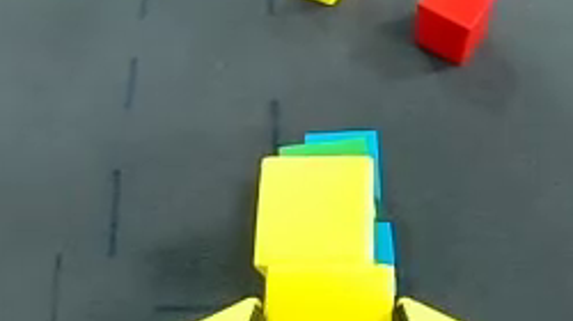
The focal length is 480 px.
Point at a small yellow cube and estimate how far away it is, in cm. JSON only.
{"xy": [317, 202], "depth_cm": 12.4}
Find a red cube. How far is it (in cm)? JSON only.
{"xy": [454, 10], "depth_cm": 22.8}
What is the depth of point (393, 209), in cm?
21.4
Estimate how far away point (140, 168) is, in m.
0.235
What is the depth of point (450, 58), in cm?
24.7
